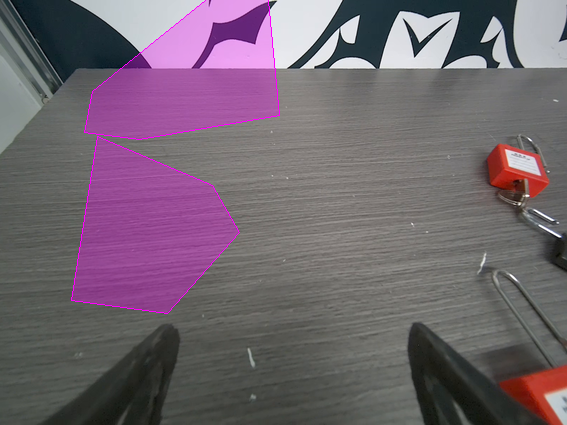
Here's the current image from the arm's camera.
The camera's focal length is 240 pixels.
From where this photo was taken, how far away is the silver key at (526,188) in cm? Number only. 21.9
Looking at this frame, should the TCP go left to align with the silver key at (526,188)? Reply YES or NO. NO.
